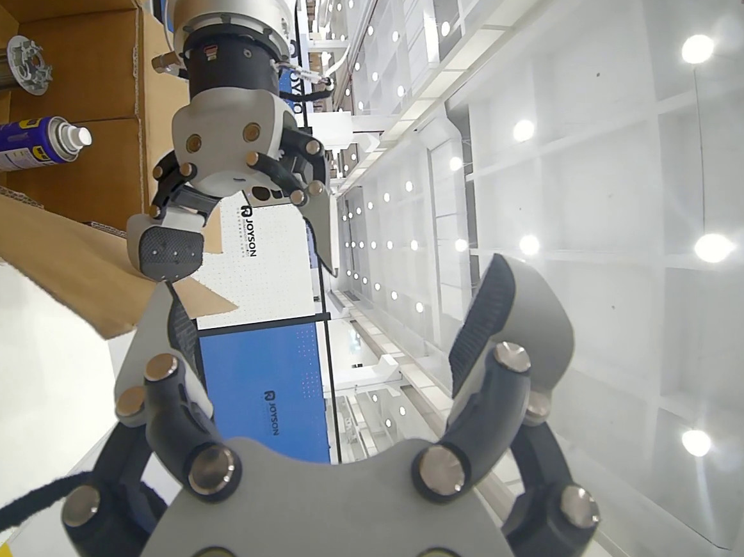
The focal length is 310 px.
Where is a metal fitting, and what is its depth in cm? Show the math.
Pixel: (9, 64)
Edge pixels: (9, 40), (9, 91)
Size in pixels = 91 - 40 = 51 px
Actual size ≈ 4.9 cm
Depth = focal length × actual size / size in pixels = 310 × 4.9 / 51 = 29.8 cm
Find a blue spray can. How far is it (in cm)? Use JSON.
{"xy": [20, 144], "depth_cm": 27.6}
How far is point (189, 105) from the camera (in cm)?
18.9
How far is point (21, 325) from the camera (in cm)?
34.9
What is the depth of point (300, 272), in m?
2.52
